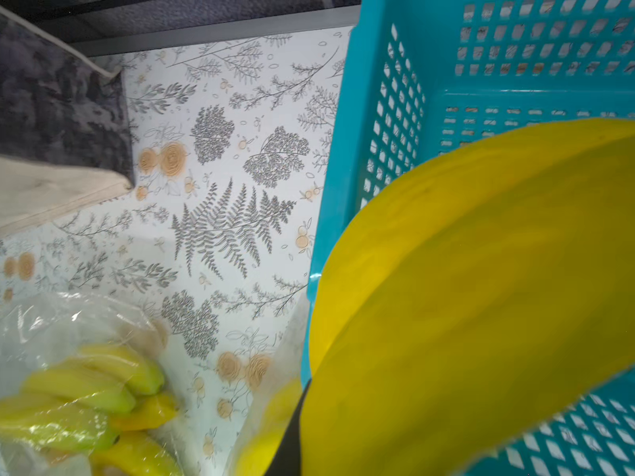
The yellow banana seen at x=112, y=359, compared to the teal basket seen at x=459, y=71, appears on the left side in the image.
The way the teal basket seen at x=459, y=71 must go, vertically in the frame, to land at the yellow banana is down.
